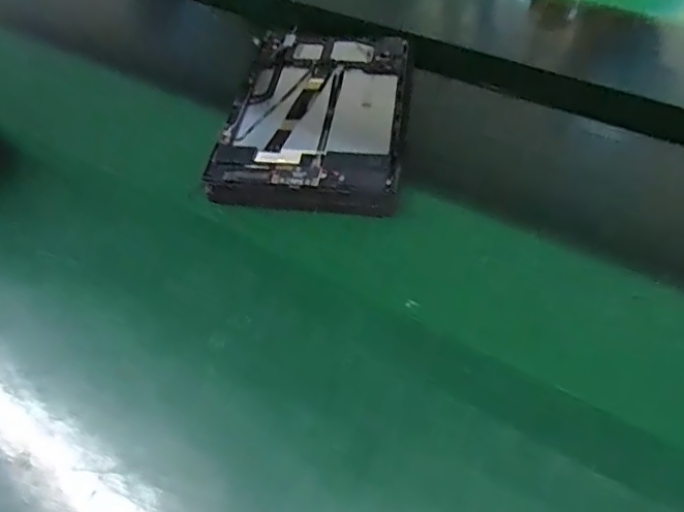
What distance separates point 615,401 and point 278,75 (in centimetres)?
40.7

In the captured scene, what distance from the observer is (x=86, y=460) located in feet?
1.088

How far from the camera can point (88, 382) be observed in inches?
14.50

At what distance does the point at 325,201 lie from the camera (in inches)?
17.49

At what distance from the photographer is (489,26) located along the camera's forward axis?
0.967m

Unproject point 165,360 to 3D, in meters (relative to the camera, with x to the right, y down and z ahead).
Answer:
(-0.114, 0.068, 0.375)

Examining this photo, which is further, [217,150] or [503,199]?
[503,199]

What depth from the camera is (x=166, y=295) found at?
0.408 meters

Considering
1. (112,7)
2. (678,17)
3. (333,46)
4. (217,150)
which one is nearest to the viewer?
(217,150)

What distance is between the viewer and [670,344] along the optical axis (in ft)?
1.205

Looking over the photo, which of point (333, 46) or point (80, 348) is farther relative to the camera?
point (333, 46)

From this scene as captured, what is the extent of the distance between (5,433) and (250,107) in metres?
0.323

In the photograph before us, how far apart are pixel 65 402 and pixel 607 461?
319 mm

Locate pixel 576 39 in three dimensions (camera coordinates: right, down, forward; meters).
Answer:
(0.460, -0.425, 1.143)

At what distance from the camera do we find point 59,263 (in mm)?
432

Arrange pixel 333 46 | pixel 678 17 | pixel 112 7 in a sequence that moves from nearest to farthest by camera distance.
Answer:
pixel 333 46
pixel 678 17
pixel 112 7

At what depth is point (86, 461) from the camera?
33.1 cm

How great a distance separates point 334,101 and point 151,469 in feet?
1.131

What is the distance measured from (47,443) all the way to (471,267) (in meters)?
0.294

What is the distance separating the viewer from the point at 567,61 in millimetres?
1168

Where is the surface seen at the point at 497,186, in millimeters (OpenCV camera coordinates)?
(168, -76, 630)

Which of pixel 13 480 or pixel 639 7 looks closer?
pixel 13 480

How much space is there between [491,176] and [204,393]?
1.331ft
